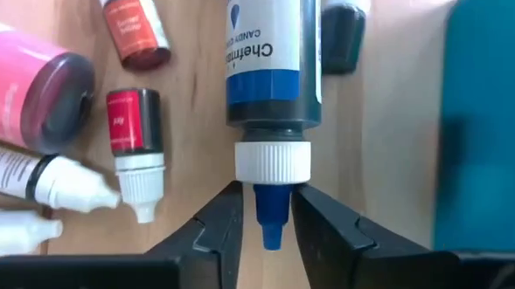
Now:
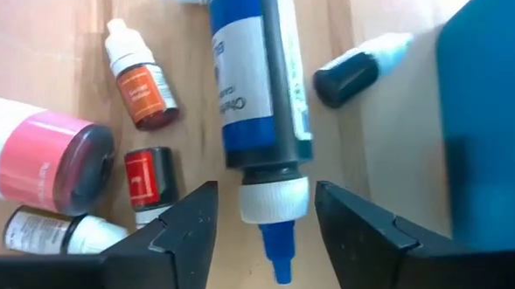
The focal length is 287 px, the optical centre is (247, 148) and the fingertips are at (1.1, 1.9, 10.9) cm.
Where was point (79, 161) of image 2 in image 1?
[52, 90]
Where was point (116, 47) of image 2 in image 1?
out of view
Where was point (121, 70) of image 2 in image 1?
out of view
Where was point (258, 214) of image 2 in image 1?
[256, 174]
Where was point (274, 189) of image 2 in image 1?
[277, 149]
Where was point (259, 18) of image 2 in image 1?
out of view
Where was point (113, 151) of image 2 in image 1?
[93, 90]
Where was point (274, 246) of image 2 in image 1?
[267, 210]
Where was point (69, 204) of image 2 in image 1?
[39, 139]
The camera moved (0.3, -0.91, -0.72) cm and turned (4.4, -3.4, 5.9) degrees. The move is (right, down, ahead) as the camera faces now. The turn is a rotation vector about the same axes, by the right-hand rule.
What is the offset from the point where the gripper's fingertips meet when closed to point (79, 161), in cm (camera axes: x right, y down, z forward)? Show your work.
In image 1: (52, 90)
Lens distortion: small
Without the rotation = (52, 90) rotated by (-4.4, 3.4, -5.9) degrees = (74, 133)
Parallax in y = 133 - 161 = -28 px
Pixels from centre = 133 - 148 = -15 px
Depth = (focal length * move down - pixels from centre * move ahead) / parallax = (287 * (-0.91) - (-15) * (-0.72)) / (-28) = (-261.17 - 10.8) / (-28) = -271.97 / (-28) = 9.7 cm
Right of the camera = (x - centre x) * depth / focal length = (79 - 247) * 9.7 / 287 = -5.7 cm
Down from the camera = (y - centre y) * depth / focal length = (161 - 148) * 9.7 / 287 = 0.4 cm
From the fingertips = (right, down, depth) - fingertips = (-5.7, 0.4, 9.7) - (1.1, 1.9, 10.9) = (-6.8, -1.5, -1.2) cm
Is that point where the fingertips would close? no
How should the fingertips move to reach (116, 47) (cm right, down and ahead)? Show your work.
In image 1: out of view, so can't triangulate
Depth by eye ≈ 11.5 cm
Right of the camera = (x - centre x) * depth / focal length = (116 - 247) * 11.5 / 287 = -5.2 cm
Down from the camera = (y - centre y) * depth / focal length = (47 - 148) * 11.5 / 287 = -4.0 cm
From the fingertips = (right, down, depth) - fingertips = (-5.2, -4.0, 11.5) - (1.1, 1.9, 10.9) = (-6.3, -5.9, 0.6) cm
Is that point where the fingertips would close? no
